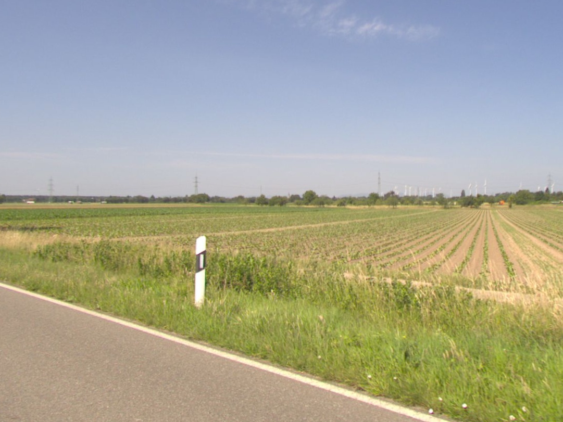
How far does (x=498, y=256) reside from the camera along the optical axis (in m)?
24.9

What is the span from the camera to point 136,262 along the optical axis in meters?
11.4

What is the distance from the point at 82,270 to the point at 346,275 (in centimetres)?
699

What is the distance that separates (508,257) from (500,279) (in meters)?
10.6

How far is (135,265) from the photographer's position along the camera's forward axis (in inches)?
427

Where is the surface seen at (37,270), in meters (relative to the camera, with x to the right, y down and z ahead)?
(-5.01, 1.18, 11.36)

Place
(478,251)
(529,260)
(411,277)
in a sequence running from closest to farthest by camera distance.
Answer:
(411,277), (529,260), (478,251)

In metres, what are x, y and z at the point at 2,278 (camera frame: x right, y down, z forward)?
(-5.28, 1.24, 10.55)

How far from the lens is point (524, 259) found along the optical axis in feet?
77.4

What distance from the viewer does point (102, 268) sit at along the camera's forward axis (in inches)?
457

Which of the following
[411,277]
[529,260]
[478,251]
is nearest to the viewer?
[411,277]

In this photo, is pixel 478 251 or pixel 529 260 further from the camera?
pixel 478 251

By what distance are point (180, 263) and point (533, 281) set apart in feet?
33.6

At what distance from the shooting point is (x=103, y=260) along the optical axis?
11.4 metres

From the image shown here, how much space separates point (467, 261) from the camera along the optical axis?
2111cm

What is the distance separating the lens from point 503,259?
74.4 feet

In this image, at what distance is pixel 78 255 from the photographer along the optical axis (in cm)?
1288

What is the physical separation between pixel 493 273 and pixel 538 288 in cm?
411

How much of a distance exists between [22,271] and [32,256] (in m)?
3.66

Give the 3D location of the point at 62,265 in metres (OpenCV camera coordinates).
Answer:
(-4.92, 1.19, 12.39)

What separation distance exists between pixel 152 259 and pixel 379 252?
16385 mm

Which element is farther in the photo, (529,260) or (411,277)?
(529,260)
